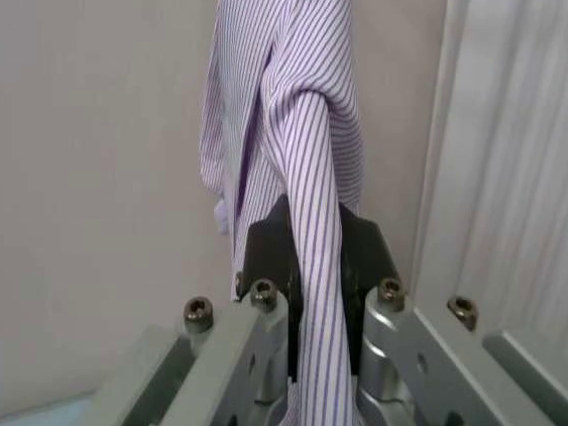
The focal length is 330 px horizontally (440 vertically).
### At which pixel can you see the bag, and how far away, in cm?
Not found.

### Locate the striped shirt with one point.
<289, 88>

